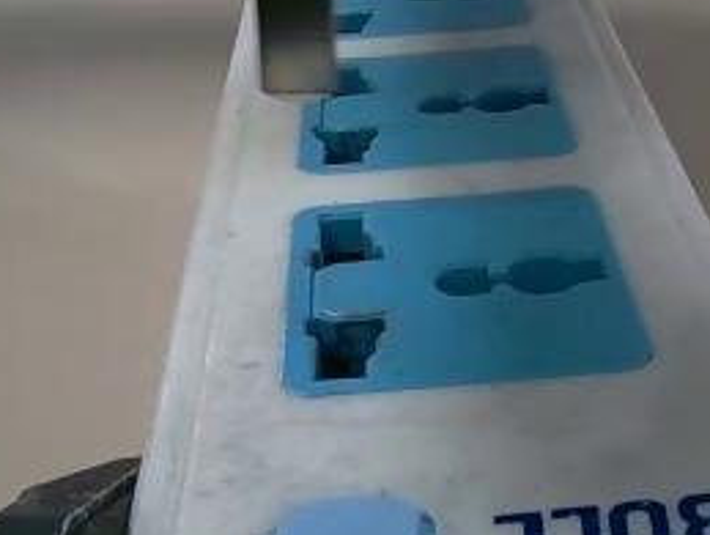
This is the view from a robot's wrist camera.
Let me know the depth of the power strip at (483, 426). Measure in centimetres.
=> Around 8.1 cm.
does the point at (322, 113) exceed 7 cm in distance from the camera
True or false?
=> True.
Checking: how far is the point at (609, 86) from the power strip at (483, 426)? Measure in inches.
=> Around 2.5 in.
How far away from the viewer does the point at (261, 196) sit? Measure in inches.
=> Around 4.6 in.
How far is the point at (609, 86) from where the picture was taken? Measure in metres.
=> Around 0.131 m.
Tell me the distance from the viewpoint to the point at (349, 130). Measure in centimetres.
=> Around 12.8 cm.
